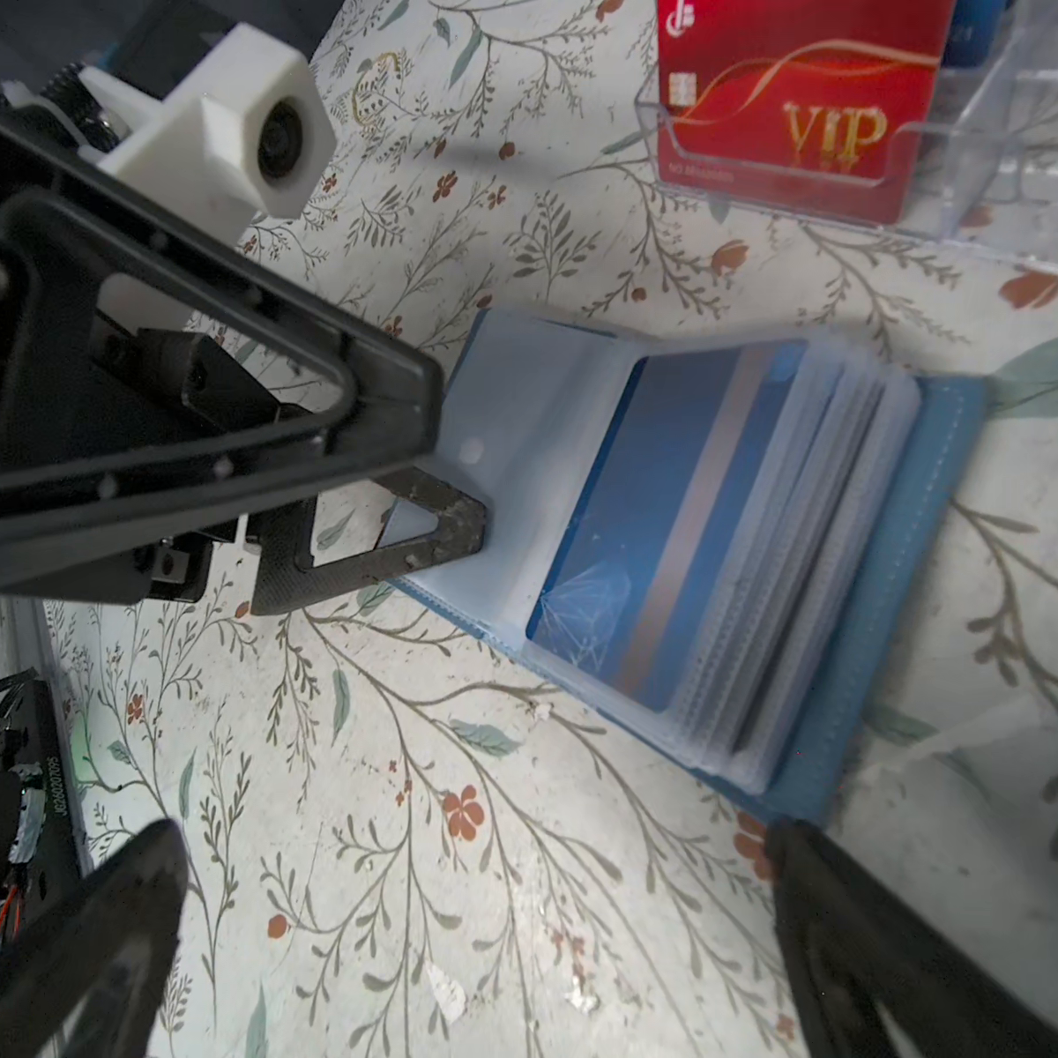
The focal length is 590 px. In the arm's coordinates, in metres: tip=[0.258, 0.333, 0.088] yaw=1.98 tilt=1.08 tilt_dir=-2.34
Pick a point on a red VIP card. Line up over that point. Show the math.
Red VIP card: at (791, 82)
Where the gripper would land: (652, 851)
Error right in the image ≈ 0.079 m
Error up in the image ≈ 0.175 m
Image right, in the arm's axes = (cos(yaw), sin(yaw)) = (cos(1.98), sin(1.98)) = (-0.398, 0.917)
Image up, in the arm's axes = (-sin(yaw), cos(yaw)) = (-0.917, -0.398)
Move = error right × image right + error up × image up = 0.079 × (-0.398, 0.917) + 0.175 × (-0.917, -0.398) = (-0.192, 0.003) m
Target = tip + move = (0.258, 0.333) + (-0.192, 0.003) = (0.066, 0.336) m
Distance to move = √((-0.192)² + 0.003²) = 0.192 m
Lined up to begin with (within 0.02 m)? 0.192 ≥ 0.02, so no
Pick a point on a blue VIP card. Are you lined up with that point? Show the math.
Blue VIP card: at (685, 450)
Where the gripper would land: (652, 851)
Error right in the image ≈ 0.033 m
Error up in the image ≈ 0.085 m
Image right, in the arm's axes = (cos(yaw), sin(yaw)) = (cos(1.98), sin(1.98)) = (-0.398, 0.917)
Image up, in the arm's axes = (-sin(yaw), cos(yaw)) = (-0.917, -0.398)
Move = error right × image right + error up × image up = 0.033 × (-0.398, 0.917) + 0.085 × (-0.917, -0.398) = (-0.091, -0.004) m
Target = tip + move = (0.258, 0.333) + (-0.091, -0.004) = (0.167, 0.329) m
Distance to move = √((-0.091)² + (-0.004)²) = 0.091 m
Lined up (within 0.02 m)? 0.091 ≥ 0.02, so no
